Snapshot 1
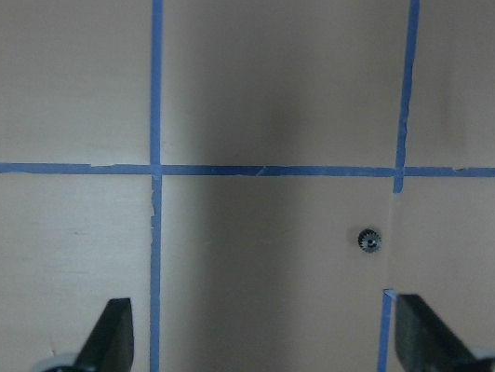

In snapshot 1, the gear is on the right.
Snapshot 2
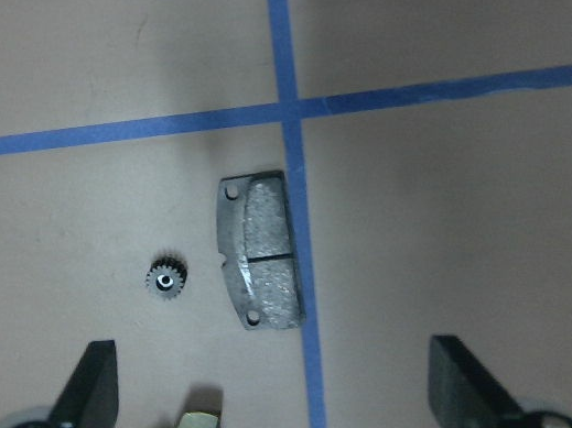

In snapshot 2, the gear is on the left.
